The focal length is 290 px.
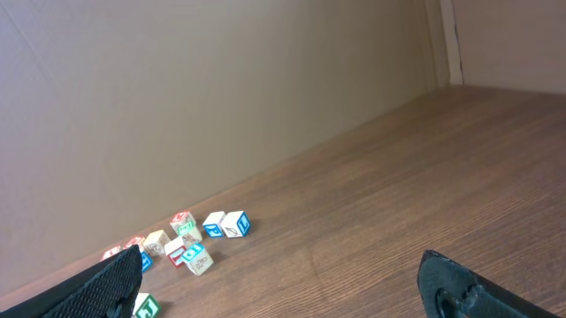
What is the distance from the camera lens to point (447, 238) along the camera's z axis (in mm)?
310

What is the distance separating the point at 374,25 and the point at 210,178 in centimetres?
48.1

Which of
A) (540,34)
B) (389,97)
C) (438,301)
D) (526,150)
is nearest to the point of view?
(438,301)

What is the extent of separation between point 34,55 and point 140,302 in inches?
17.94

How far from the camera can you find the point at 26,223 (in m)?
0.58

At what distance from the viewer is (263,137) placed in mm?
628

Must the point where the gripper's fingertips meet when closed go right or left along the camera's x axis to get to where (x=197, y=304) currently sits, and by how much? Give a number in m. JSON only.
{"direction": "left", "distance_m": 0.106}

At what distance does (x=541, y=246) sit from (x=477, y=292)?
0.919 ft

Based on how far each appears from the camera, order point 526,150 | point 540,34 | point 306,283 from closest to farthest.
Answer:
point 306,283 → point 526,150 → point 540,34

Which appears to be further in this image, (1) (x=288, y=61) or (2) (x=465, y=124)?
(1) (x=288, y=61)

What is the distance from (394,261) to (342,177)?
0.20 m

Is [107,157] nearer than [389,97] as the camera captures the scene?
Yes

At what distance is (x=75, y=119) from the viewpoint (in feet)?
1.76

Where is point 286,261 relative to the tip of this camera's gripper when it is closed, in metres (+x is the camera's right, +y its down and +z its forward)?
(0.008, 0.100, 0.279)

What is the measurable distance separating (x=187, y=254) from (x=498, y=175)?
0.43 meters

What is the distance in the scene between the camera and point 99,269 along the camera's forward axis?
7.4cm

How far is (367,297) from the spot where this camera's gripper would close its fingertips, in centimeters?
23.4

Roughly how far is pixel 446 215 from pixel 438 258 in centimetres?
29.8

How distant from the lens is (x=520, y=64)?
0.51 m

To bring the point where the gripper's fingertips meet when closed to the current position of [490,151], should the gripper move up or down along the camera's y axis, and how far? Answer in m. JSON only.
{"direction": "up", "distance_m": 0.044}

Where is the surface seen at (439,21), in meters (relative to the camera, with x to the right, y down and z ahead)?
(0.353, -0.304, 0.631)

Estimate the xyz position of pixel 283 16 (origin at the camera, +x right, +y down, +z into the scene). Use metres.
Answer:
(0.006, -0.278, 0.559)

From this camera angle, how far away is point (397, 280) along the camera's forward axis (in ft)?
0.95

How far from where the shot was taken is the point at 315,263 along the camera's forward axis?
350mm

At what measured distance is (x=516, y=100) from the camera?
503 mm

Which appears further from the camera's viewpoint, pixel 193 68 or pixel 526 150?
pixel 193 68

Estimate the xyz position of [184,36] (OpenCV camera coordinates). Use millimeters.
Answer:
(-179, -227, 532)
